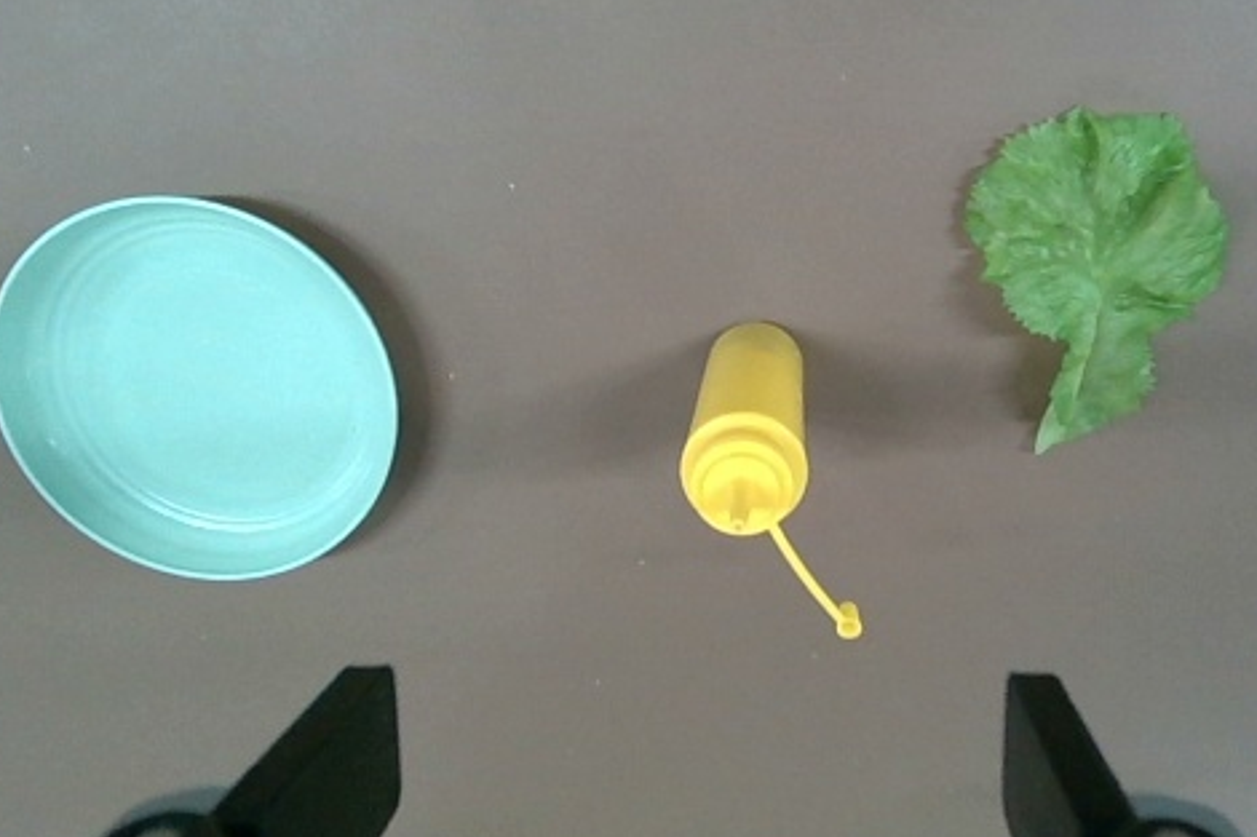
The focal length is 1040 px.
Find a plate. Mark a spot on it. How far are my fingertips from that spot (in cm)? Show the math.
Where the fingertips would meet: at (711, 696), depth ≈ 16.4 cm
Plate: at (193, 394), depth ≈ 51.9 cm
Ahead = object depth − fingertip depth = 51.9 − 16.4 = 35.5 cm
Right of the fingertips ≈ -28.5 cm
Down from the fingertips ≈ -2.2 cm
Straight-line distance = √(ahead² + right² + down²) = √(35.5² + (-28.5)² + (-2.2)²) = 45.6 cm
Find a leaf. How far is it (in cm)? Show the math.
Position in the image: (1097, 223)
Opposite edges: (1061, 116), (1149, 391)
Span in the image = √((1149 − 1061)² + (391 − 116)²) = 289 px
Physical span ≈ 14.2 cm
Depth = focal length × physical span / span in the image = 1040 × 14.2 / 289 = 51.1 cm
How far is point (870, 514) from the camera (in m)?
0.539
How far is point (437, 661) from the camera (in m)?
0.568
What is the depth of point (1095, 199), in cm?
48.3
